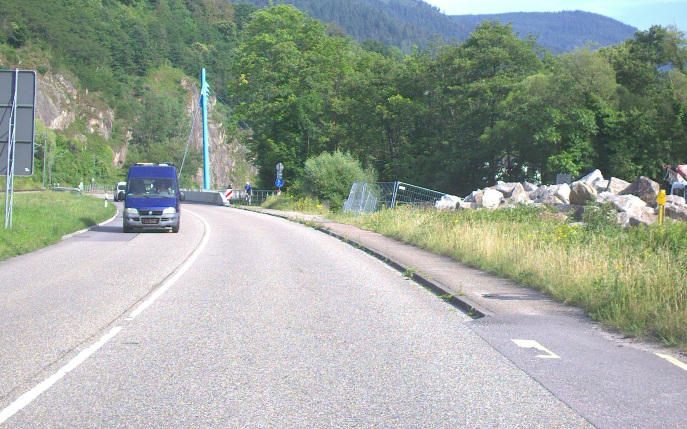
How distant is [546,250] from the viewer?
22.7 meters

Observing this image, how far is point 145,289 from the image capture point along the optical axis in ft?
70.5

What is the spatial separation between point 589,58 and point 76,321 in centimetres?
6083

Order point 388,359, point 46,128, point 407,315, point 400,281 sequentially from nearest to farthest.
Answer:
point 388,359 < point 407,315 < point 400,281 < point 46,128

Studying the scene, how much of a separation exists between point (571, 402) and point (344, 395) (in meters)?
1.72

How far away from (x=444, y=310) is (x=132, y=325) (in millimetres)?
4303

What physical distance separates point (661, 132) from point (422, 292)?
180ft

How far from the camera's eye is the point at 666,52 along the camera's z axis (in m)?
78.1

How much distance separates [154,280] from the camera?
77.4 ft

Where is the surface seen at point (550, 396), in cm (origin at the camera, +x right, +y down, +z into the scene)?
(158, 138, 1043)

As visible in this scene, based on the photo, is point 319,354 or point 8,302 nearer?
point 319,354

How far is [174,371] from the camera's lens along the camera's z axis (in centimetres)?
1185

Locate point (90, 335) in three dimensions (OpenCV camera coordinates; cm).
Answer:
(-272, 129, 1466)

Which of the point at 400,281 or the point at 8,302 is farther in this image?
the point at 400,281

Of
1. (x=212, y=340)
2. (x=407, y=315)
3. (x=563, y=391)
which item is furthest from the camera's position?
(x=407, y=315)

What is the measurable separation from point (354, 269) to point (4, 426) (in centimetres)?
1763

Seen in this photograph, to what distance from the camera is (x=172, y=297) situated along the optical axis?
19.8m

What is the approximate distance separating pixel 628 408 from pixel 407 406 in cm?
165

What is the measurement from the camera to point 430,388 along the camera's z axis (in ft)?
35.7

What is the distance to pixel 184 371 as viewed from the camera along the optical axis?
1190 cm

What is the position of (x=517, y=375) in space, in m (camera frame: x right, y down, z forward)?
(1.49, 1.36, 11.68)

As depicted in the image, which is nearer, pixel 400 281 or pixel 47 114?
pixel 400 281

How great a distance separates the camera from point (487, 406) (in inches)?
390
